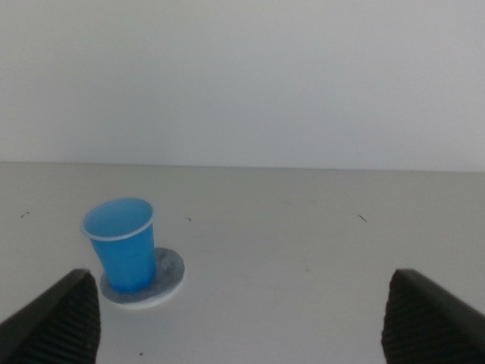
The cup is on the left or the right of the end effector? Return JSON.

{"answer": "left"}

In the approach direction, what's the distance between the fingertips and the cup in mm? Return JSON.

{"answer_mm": 339}

